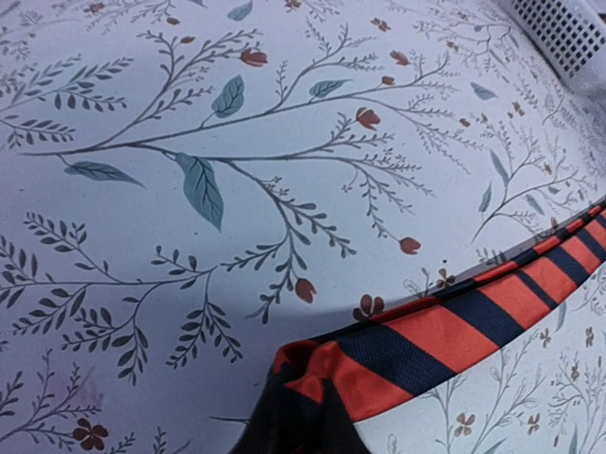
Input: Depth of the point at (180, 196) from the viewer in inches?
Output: The camera is 5.1 inches from the point at (180, 196).
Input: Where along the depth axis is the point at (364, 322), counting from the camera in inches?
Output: That's 5.2 inches.
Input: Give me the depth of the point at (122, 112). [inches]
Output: 5.4 inches from the camera.
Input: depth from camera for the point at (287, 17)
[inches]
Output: Looks like 7.5 inches.
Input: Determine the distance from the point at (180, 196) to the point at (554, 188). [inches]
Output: approx 10.6 inches
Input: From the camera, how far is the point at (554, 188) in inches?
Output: 8.1 inches.
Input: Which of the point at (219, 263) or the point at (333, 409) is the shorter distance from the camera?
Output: the point at (333, 409)
